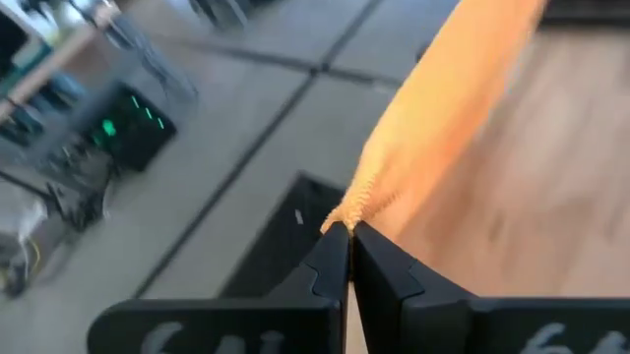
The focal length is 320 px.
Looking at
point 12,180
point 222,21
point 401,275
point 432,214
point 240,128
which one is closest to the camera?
point 401,275

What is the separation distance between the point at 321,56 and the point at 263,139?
0.77 meters

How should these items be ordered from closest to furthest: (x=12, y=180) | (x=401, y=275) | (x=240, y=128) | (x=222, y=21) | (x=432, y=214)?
(x=401, y=275), (x=432, y=214), (x=240, y=128), (x=12, y=180), (x=222, y=21)

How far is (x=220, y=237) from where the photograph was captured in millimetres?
1757

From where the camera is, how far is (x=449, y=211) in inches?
16.80

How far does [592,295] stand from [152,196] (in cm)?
243.7

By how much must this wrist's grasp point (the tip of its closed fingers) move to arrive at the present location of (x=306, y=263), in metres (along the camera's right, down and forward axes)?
(-0.013, 0.000, -0.035)

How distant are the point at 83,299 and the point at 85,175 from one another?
1145 millimetres

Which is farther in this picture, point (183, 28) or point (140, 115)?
point (183, 28)

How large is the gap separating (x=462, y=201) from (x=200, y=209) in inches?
70.41

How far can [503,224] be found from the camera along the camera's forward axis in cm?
38.9

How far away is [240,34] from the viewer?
3.08 meters

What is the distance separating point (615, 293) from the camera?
1.025 feet

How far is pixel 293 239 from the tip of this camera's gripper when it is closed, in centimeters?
73.4

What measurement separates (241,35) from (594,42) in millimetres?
3087

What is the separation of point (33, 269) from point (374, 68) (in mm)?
2913

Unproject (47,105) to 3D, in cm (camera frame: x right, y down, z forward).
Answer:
(-193.9, -53.6, 226.1)

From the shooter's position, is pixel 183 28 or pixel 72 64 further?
pixel 183 28

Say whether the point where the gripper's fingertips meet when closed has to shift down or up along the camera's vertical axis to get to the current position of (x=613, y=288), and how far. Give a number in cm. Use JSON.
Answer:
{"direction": "down", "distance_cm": 8.9}

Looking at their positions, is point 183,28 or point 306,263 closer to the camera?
point 306,263

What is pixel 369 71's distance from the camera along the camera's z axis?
6.573ft

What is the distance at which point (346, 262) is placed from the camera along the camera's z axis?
7.5cm

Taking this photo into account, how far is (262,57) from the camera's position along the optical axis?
267.1 centimetres

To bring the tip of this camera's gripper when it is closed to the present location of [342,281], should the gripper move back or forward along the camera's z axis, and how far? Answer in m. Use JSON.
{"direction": "back", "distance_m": 0.044}

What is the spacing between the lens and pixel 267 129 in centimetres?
211.7

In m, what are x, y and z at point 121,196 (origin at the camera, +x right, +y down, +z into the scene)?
(-1.512, 0.123, 2.436)

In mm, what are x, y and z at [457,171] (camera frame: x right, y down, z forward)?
(199, -12, 453)
